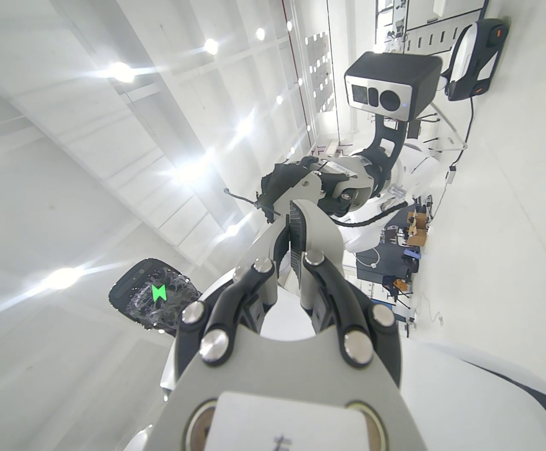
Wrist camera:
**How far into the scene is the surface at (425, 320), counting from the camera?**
About 350.2 centimetres

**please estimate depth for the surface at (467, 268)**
About 215.6 centimetres

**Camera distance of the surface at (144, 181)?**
About 401.4 centimetres

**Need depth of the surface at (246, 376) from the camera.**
About 5.3 centimetres

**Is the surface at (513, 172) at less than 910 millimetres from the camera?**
No

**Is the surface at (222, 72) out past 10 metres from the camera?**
No

